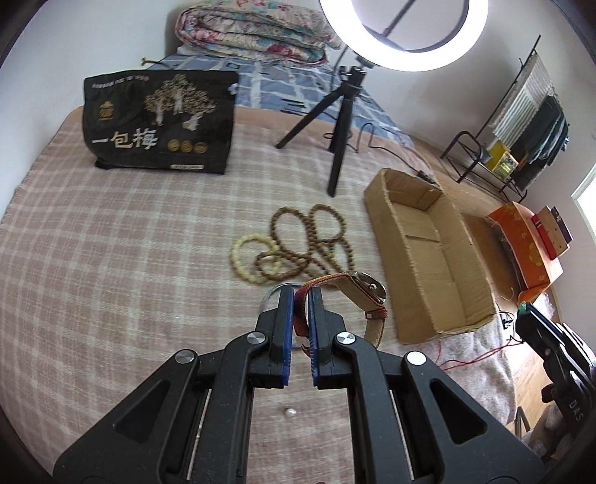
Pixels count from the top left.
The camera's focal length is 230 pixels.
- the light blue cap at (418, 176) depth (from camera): not in view
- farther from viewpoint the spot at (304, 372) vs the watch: the spot at (304, 372)
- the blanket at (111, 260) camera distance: 0.19m
